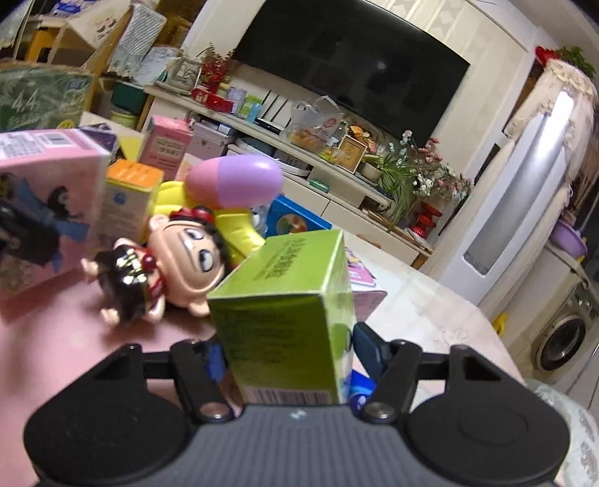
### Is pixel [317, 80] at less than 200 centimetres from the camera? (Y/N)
Y

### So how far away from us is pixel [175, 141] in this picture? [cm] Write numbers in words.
nineteen centimetres

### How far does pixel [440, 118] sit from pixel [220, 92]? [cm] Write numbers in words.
one hundred nineteen centimetres

